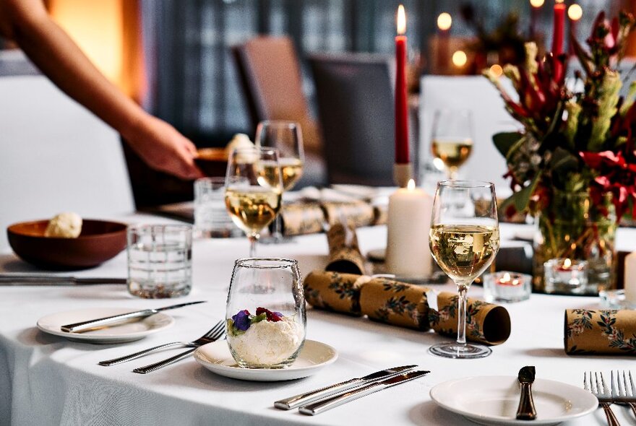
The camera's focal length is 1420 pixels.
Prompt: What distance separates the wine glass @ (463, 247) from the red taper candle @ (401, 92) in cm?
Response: 46 centimeters

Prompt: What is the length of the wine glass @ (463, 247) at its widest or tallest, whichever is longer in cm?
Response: 20 centimeters

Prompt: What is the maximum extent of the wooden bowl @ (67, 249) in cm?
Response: 16 centimeters

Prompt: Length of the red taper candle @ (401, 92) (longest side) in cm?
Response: 22 centimeters

